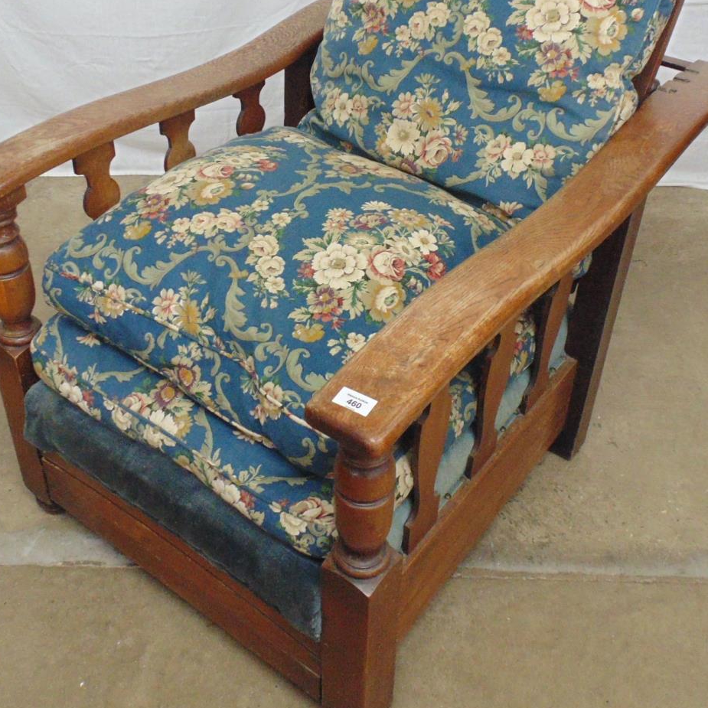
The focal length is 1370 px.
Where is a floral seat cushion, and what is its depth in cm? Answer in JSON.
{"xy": [219, 438], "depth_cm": 163.6}
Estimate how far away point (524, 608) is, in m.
1.888
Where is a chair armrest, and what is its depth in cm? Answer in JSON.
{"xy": [515, 268], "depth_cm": 150.6}
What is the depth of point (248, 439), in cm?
163.0
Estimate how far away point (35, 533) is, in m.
1.993
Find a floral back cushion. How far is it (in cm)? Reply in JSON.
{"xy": [494, 24], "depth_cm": 176.4}
